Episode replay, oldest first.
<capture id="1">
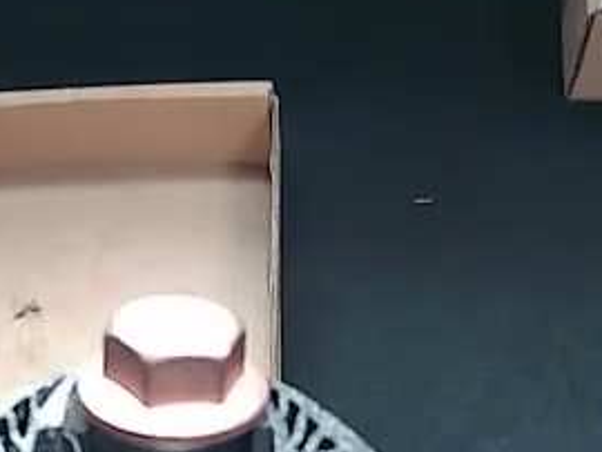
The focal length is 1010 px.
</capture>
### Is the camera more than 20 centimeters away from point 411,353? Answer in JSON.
{"value": true}

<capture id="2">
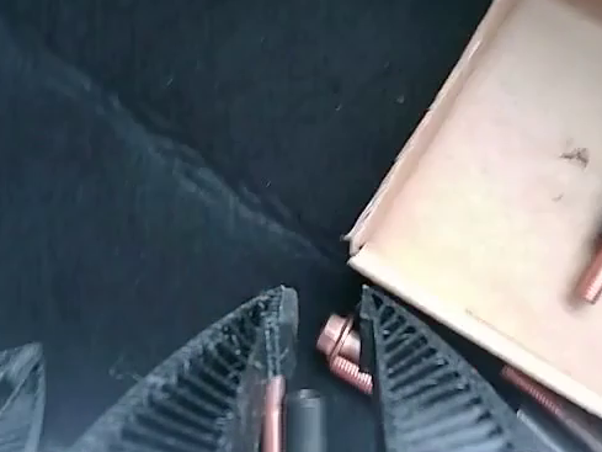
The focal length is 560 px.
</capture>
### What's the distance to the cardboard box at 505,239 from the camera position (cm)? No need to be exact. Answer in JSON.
{"value_cm": 23}

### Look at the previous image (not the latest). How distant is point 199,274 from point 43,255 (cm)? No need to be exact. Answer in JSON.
{"value_cm": 6}

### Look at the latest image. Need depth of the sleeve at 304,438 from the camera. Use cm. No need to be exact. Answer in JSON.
{"value_cm": 22}

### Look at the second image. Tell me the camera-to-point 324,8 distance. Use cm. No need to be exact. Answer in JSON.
{"value_cm": 24}

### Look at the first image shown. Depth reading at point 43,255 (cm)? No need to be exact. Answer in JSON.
{"value_cm": 39}

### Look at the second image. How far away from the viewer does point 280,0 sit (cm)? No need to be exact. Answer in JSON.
{"value_cm": 25}

